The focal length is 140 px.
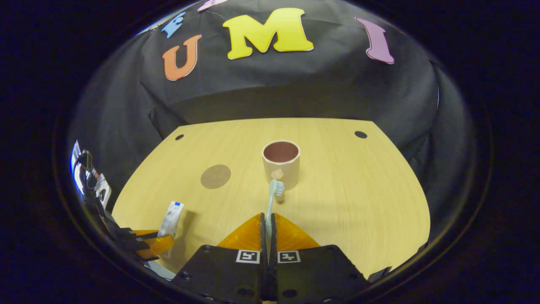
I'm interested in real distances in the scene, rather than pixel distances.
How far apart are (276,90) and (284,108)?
0.320 ft

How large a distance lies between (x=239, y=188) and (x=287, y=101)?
43.2 centimetres

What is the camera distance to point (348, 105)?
0.476m

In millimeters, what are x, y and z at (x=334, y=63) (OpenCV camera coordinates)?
(233, -388, 340)

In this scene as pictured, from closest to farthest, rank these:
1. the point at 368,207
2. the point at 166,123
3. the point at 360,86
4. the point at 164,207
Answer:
the point at 368,207 → the point at 164,207 → the point at 360,86 → the point at 166,123

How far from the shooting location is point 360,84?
37.9 centimetres

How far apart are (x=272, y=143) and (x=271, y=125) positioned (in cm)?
28.3

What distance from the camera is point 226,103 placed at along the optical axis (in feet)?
1.859

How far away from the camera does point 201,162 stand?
412mm

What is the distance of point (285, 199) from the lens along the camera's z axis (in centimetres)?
28.8

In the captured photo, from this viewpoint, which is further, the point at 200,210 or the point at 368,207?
the point at 200,210

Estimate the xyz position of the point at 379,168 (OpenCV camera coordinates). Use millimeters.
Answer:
(331, 43, 312)

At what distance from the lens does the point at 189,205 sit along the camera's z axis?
11.16 inches

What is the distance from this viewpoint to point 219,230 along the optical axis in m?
0.233

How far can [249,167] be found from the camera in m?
0.377

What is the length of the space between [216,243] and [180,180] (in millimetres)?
258

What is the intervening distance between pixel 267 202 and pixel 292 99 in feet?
1.505

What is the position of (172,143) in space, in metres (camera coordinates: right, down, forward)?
(-0.500, -0.071, 0.545)

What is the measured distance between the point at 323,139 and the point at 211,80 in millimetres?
559

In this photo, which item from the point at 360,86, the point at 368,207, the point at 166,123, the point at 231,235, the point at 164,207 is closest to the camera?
the point at 231,235

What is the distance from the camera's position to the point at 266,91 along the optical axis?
0.500 metres

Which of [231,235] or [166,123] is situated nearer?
[231,235]
